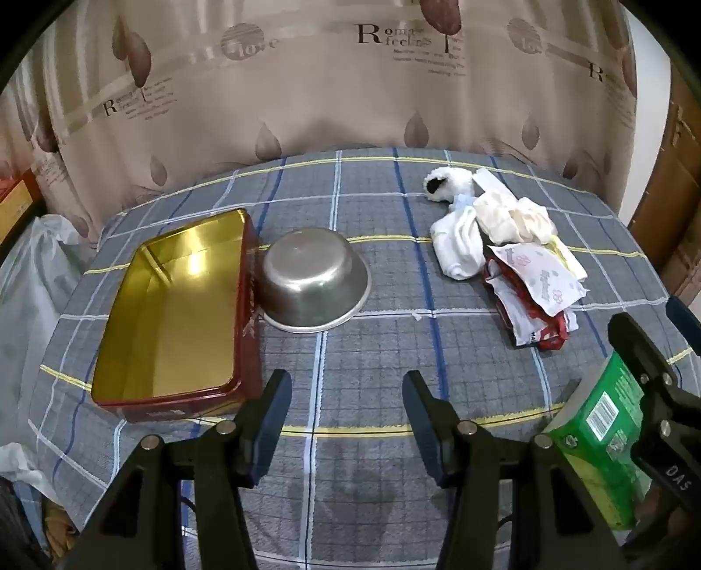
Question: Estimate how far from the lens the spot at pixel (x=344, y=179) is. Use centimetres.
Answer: 41.6

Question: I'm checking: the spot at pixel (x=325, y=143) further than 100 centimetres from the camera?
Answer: No

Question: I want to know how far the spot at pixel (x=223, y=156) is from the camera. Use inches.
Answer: 17.6

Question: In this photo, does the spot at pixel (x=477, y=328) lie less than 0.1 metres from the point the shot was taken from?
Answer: No

